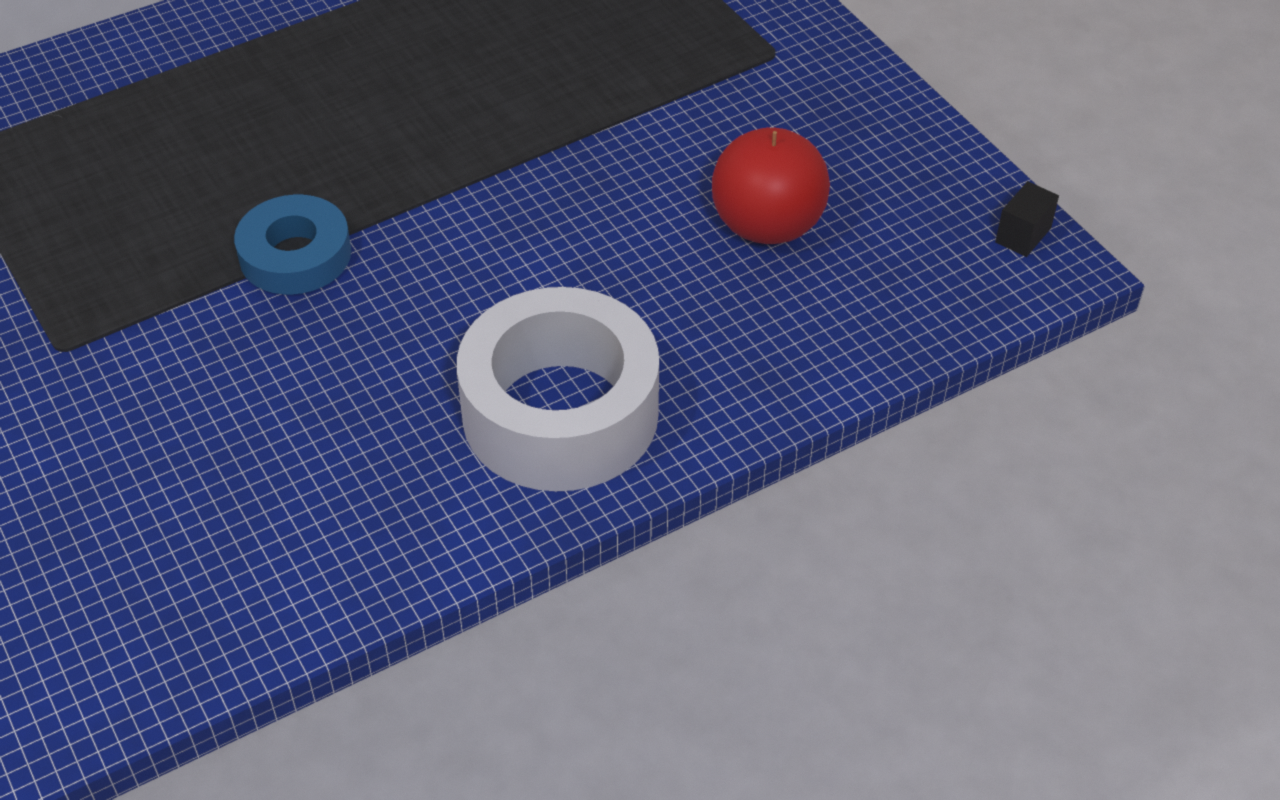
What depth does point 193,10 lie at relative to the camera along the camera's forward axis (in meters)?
1.300

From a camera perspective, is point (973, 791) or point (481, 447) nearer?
point (481, 447)

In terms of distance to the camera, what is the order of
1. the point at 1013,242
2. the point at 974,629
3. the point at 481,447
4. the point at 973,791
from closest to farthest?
the point at 481,447, the point at 1013,242, the point at 973,791, the point at 974,629

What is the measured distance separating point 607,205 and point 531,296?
14.4 centimetres

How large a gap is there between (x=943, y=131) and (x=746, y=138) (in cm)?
17.6

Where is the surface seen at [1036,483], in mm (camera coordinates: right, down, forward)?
(440, 93, 1966)

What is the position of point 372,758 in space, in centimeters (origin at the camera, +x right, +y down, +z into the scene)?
(-26.3, 35.3, 174.2)

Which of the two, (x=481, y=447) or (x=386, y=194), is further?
(x=386, y=194)

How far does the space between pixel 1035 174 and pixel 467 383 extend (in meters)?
1.459

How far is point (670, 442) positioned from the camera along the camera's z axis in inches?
40.77

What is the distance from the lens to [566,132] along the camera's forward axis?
1.209 m

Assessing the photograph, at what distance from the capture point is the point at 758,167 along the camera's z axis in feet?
3.590

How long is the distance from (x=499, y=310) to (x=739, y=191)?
0.174 metres

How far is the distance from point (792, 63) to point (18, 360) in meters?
0.564

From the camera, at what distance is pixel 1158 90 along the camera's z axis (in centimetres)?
240.6

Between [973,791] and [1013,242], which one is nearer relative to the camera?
[1013,242]

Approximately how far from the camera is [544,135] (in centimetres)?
120.7

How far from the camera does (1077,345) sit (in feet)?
6.892

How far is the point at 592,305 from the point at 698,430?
96 mm

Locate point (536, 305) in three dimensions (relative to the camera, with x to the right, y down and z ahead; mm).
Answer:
(-61, -56, 1041)

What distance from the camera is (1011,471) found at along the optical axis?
1977 mm

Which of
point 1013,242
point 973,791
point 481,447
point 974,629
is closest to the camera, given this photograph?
point 481,447

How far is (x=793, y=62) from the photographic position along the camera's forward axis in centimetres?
126.3
